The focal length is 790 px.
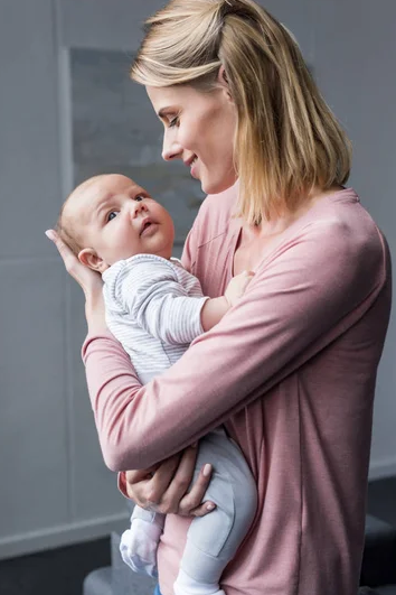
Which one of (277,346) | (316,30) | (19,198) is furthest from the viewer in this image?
(316,30)

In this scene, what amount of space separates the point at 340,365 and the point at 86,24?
3.15 m

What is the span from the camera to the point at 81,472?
416 centimetres

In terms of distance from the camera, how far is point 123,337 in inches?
55.6

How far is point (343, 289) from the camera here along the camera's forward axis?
3.65ft

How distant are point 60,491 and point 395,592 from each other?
2.08 m

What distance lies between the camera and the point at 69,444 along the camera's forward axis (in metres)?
4.11

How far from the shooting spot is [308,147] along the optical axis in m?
1.22

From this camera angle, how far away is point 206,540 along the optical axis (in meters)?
1.22

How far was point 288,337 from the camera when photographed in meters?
1.11

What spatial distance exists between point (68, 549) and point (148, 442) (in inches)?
126

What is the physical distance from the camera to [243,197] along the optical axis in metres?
1.29

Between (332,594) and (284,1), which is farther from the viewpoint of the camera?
(284,1)

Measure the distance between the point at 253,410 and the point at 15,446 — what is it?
3.01 meters

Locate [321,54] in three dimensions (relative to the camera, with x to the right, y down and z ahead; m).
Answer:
(0.71, -1.40, 4.61)

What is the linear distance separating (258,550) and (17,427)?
9.58 feet

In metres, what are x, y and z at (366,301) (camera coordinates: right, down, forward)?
(0.24, 0.01, 1.15)

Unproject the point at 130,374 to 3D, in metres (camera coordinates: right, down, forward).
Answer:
(-0.11, 0.12, 1.28)

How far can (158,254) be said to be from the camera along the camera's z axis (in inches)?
61.5

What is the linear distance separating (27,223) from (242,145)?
275cm

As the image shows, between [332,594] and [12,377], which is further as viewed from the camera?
[12,377]

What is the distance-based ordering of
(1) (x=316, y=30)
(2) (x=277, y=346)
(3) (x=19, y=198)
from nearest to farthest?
(2) (x=277, y=346), (3) (x=19, y=198), (1) (x=316, y=30)

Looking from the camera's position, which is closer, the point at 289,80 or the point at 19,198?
the point at 289,80
